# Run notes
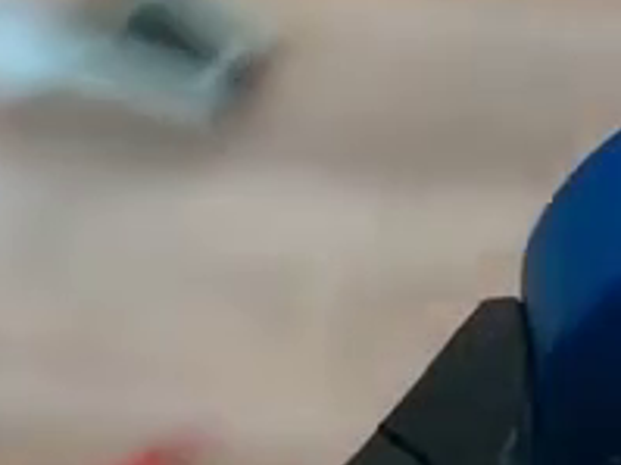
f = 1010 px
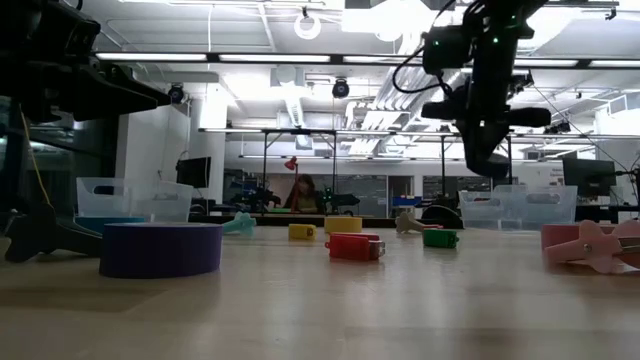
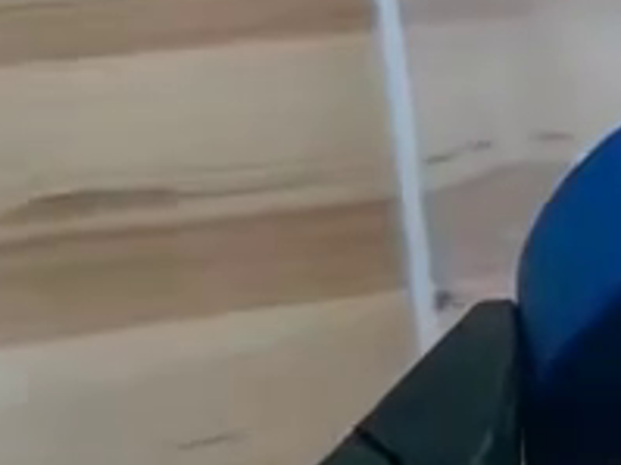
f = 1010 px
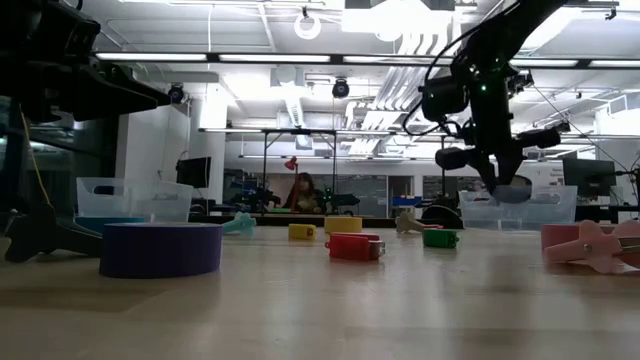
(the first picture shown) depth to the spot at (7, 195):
23.8 centimetres
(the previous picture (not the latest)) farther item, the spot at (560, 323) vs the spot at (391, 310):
the spot at (391, 310)
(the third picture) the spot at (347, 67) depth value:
17.4 centimetres
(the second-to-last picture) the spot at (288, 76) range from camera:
17.4 centimetres
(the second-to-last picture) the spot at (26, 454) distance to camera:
17.4 centimetres
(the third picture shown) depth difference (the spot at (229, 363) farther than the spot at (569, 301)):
8.9 centimetres
